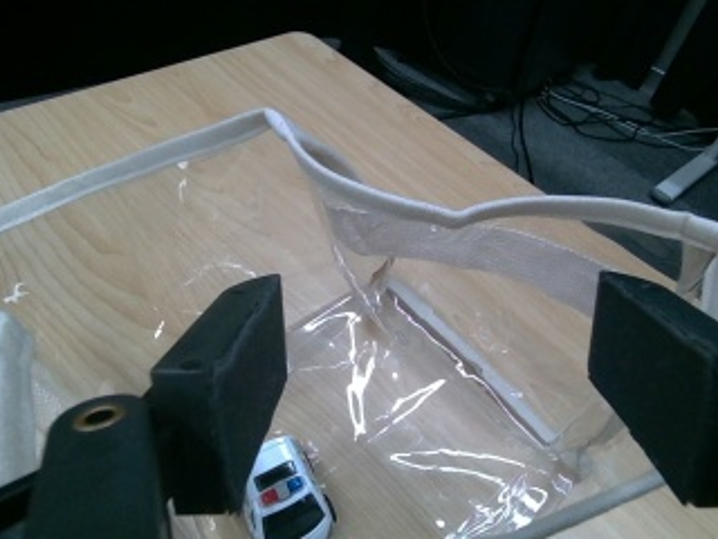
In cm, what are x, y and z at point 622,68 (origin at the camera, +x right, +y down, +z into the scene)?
(110.7, -84.4, 195.3)

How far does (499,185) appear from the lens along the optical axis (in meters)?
0.469

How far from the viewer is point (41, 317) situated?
1.133 ft

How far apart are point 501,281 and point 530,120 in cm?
156.8

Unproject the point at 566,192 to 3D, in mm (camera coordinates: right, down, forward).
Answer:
(670, -249, 1520)

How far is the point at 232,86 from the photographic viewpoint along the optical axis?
1.740 ft

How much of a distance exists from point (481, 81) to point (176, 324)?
5.354 feet

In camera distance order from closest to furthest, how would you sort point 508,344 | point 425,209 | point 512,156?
point 425,209 → point 508,344 → point 512,156

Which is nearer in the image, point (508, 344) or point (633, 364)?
point (633, 364)

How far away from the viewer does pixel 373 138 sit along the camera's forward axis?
0.497 meters

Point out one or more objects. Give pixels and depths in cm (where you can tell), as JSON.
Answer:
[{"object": "toy police car", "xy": [286, 501], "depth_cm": 24.3}, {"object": "clear bag", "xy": [396, 371]}]

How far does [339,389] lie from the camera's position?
32.4 centimetres

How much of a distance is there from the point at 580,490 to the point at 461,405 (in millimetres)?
89

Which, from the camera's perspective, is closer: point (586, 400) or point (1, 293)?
point (586, 400)

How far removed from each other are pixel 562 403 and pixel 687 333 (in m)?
0.285

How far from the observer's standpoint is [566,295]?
0.213 m

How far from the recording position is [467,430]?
12.25 inches

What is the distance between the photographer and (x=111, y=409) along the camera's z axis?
6.6 centimetres
